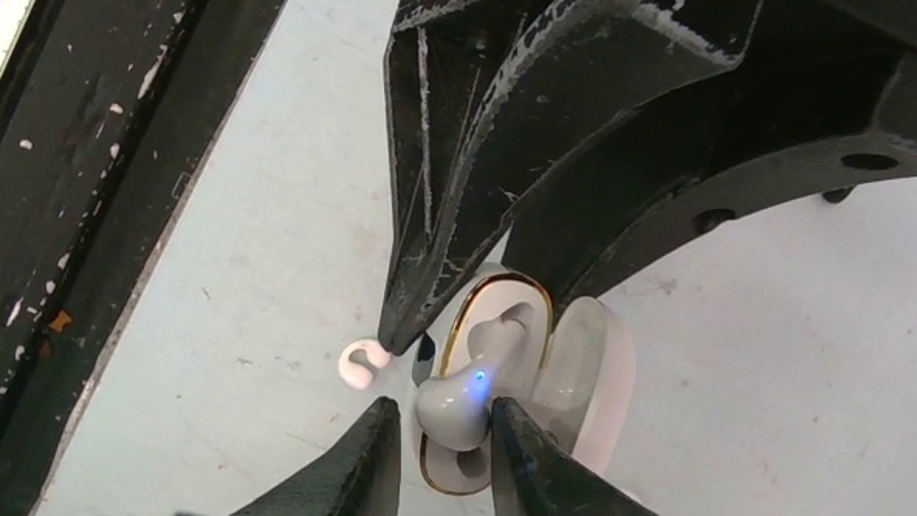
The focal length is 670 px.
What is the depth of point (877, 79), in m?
0.09
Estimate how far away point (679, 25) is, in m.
0.08
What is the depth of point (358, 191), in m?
0.33
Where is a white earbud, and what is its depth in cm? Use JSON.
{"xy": [456, 397], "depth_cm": 13.5}
